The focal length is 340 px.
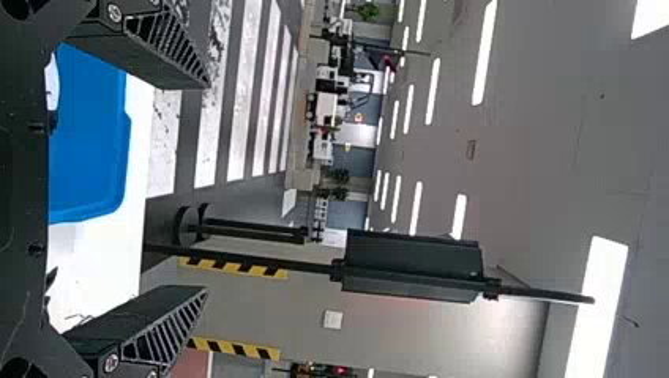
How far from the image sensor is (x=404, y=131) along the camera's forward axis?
28.684ft

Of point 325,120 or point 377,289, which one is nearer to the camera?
point 377,289

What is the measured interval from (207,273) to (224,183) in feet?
3.422

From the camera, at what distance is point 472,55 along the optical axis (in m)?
4.747

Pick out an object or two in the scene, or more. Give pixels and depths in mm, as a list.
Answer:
- bin (90, 148): 403 mm

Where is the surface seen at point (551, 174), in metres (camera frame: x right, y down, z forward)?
(1.668, -0.106, 2.612)

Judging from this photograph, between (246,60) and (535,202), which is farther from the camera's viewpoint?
(246,60)

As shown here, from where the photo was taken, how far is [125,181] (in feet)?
1.386

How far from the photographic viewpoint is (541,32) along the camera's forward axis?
304.9cm

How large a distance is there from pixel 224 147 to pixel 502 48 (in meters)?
3.209

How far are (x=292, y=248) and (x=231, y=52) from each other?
1778mm

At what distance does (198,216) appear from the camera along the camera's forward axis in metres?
2.726

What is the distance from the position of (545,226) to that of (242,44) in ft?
10.002

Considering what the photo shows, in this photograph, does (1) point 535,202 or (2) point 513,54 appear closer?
(1) point 535,202

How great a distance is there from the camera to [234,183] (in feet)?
11.685

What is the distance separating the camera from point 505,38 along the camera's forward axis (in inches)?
147.95

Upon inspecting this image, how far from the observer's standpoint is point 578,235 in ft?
7.290

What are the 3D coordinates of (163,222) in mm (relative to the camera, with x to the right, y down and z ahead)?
(-1105, 227, 2190)
